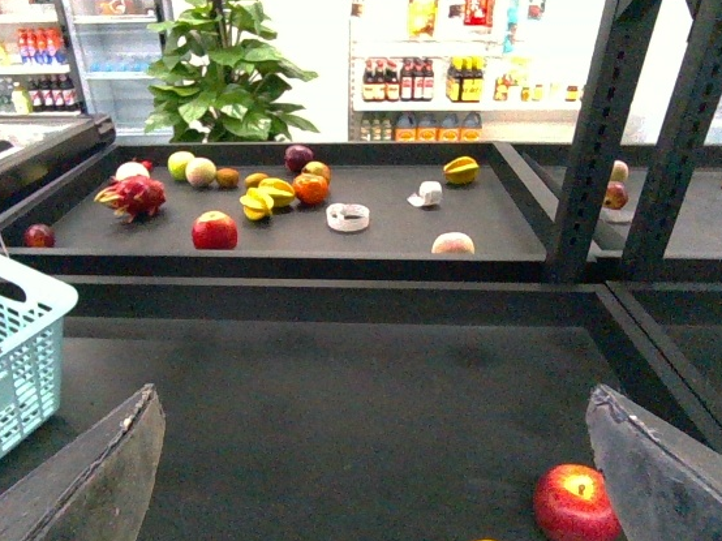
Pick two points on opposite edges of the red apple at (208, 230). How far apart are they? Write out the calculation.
Actual size ~ 8.6 cm
Edge pixels: (192, 230), (236, 230)
Size in the image = 236 - 192 = 44 px
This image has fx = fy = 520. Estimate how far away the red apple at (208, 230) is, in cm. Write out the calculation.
Distance = focal length * actual size / size in the image = 520 * 8.6 / 44 = 101.6 cm
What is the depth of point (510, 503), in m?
0.559
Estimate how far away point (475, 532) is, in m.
0.532
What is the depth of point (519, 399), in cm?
70.2
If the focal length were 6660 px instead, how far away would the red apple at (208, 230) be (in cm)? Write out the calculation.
Distance = focal length * actual size / size in the image = 6660 * 8.6 / 44 = 1301.7 cm
